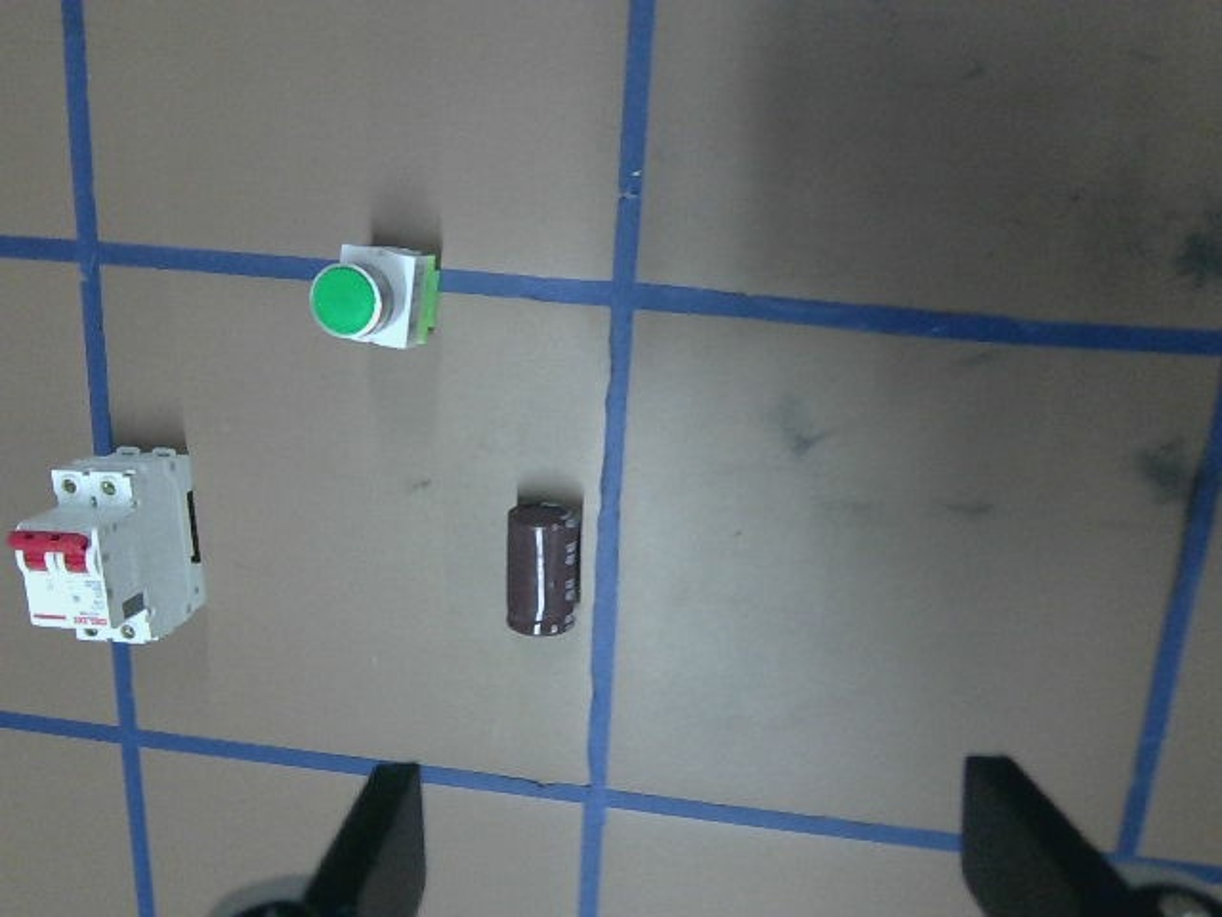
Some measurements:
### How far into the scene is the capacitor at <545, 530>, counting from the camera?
14 inches

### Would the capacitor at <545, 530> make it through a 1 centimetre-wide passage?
no

